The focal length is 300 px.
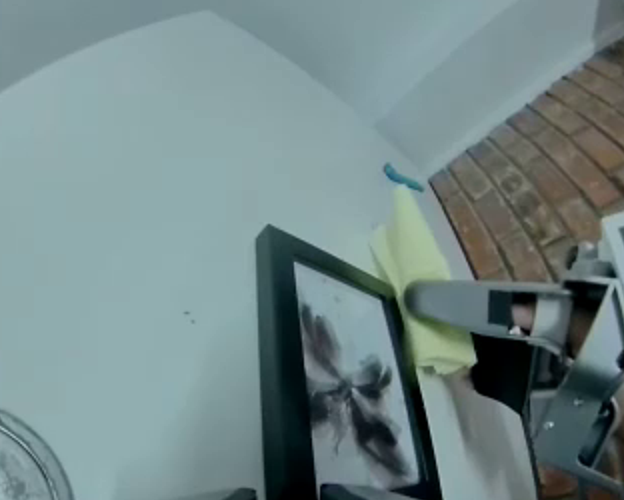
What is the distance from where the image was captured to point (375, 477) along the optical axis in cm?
10.9

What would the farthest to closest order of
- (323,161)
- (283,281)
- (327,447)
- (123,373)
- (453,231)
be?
(453,231)
(323,161)
(283,281)
(327,447)
(123,373)

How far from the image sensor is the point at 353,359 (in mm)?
148

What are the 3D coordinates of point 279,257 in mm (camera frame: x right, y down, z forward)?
(-16, 3, 151)

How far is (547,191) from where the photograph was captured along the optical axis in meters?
0.499

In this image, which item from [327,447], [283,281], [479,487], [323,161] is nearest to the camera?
[327,447]

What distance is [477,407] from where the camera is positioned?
24.6cm

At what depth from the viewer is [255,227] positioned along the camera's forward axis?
0.574ft

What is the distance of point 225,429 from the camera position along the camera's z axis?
9.1cm

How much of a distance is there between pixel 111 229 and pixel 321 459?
0.128 meters

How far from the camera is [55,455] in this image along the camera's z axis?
2.07 inches

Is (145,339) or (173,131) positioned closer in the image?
(145,339)

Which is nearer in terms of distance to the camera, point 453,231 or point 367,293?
point 367,293

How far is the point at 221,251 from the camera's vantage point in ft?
0.479

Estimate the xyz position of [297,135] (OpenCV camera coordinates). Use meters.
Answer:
(-0.014, -0.118, 0.317)

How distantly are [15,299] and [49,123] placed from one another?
0.341 ft

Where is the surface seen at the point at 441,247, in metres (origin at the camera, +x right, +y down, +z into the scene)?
(0.202, -0.011, 0.471)

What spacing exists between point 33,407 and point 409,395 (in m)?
0.179

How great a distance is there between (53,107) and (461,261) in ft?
1.855

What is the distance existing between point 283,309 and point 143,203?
0.269 feet

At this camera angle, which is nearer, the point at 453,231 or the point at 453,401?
the point at 453,401

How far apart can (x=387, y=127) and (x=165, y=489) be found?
2.525ft

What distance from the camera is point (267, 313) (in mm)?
129
